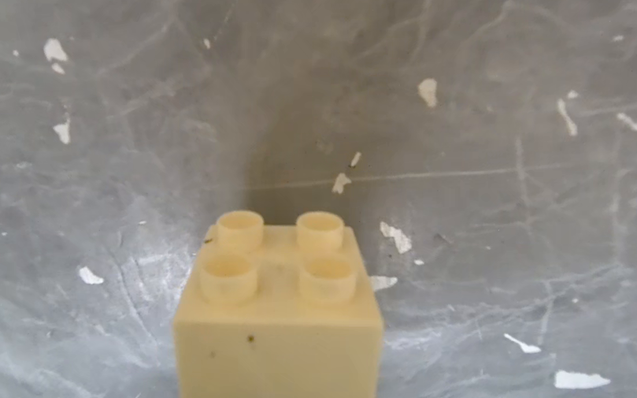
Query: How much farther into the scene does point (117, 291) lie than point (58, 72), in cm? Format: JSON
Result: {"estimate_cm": 2.1}
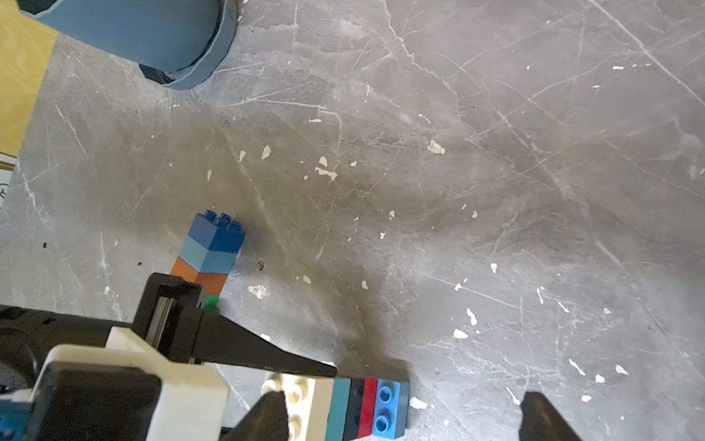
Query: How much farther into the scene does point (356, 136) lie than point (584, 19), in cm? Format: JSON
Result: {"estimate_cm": 7.4}
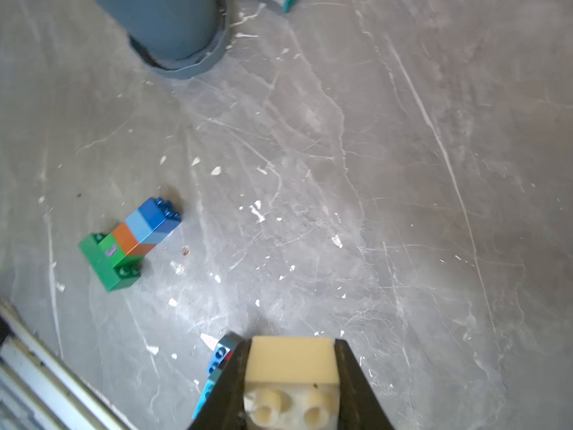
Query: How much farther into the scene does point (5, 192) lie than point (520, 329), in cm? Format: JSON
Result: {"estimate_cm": 6.4}
